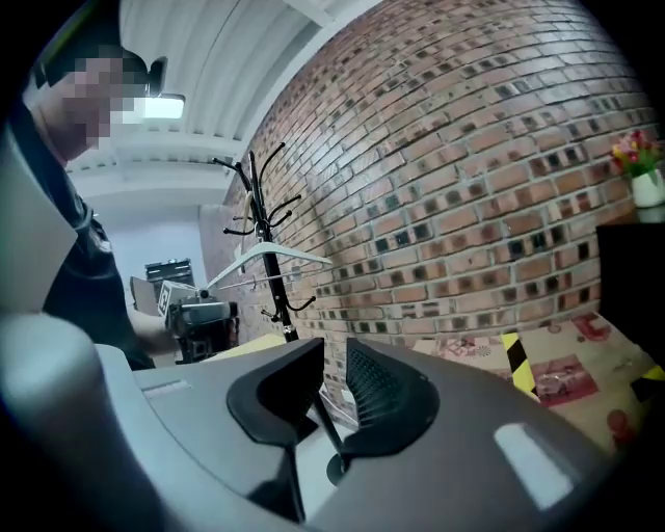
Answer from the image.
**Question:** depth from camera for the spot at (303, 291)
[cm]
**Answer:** The camera is 85.8 centimetres from the spot at (303, 291).

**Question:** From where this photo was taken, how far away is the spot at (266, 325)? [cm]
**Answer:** Maybe 136.2 centimetres.

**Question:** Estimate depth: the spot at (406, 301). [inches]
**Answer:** Its depth is about 19.3 inches.

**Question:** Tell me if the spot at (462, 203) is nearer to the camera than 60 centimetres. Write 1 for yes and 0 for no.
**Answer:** 1

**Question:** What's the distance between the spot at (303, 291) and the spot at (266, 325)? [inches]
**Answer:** Just about 32.0 inches.

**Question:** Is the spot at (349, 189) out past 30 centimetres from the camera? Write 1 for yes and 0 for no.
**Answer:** 1

